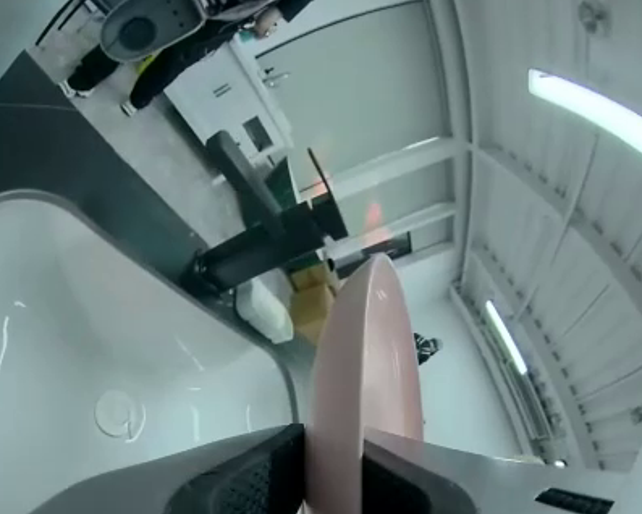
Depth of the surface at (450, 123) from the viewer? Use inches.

~108.5 in

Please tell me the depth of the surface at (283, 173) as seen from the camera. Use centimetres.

~224.0 cm

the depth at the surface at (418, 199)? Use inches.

~134.3 in

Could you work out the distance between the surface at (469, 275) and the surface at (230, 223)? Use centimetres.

~425.5 cm

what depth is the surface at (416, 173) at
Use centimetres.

~312.3 cm

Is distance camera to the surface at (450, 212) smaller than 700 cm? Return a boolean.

True

